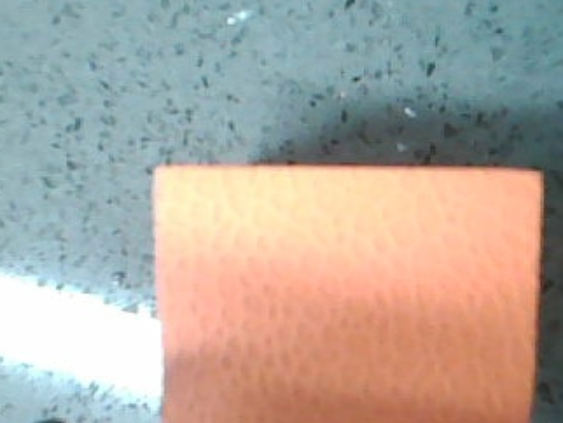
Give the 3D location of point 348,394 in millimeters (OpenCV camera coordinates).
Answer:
(11, 29, 133)

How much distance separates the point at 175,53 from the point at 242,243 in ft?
0.260

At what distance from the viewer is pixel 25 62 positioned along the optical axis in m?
0.205

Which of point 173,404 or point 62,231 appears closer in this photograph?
point 173,404

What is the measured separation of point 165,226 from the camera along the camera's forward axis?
0.446ft

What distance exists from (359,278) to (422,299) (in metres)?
0.010

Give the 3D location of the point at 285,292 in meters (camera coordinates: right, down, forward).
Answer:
(0.001, 0.013, 0.134)

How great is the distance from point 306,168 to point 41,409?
0.112 metres

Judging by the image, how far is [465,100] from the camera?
190mm

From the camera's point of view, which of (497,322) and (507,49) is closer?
(497,322)

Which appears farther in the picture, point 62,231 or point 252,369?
point 62,231

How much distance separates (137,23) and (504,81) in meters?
0.084

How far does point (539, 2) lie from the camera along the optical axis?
187 mm

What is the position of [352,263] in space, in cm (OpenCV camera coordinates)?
(1.1, 0.8, 13.2)

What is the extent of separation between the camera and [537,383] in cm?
18.9

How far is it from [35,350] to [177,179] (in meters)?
0.093

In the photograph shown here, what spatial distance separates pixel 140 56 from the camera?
0.201 metres

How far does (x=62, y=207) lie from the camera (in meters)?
0.206

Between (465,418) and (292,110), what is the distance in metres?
0.089

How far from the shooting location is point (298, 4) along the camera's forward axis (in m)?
0.195

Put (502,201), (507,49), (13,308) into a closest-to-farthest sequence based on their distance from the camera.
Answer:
(502,201)
(507,49)
(13,308)

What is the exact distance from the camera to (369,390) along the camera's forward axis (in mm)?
133

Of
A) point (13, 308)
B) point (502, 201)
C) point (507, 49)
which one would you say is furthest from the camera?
point (13, 308)
